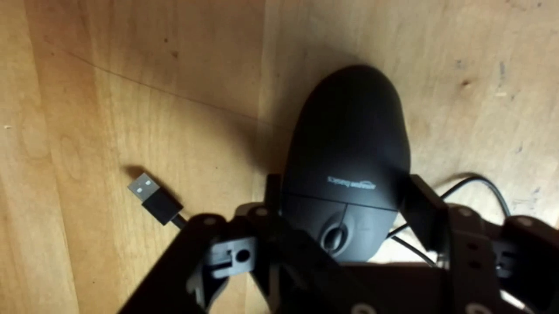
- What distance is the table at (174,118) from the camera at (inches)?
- Looks like 6.7 in.
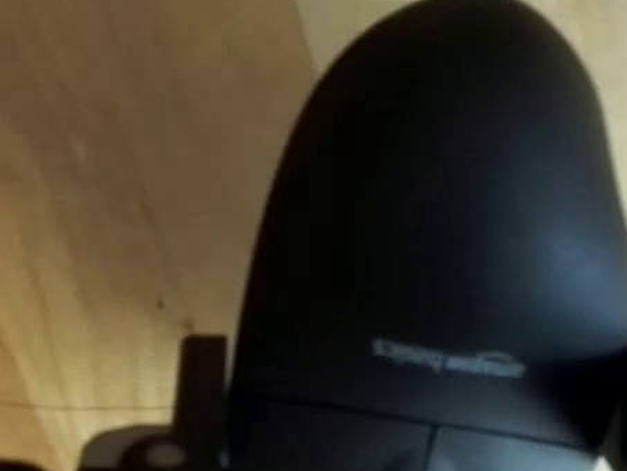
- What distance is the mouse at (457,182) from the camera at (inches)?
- Looks like 5.7 in.
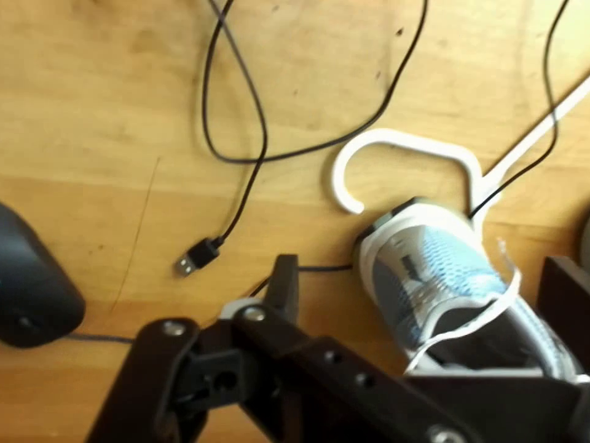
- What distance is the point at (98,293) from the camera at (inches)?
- Looks like 12.6 in.
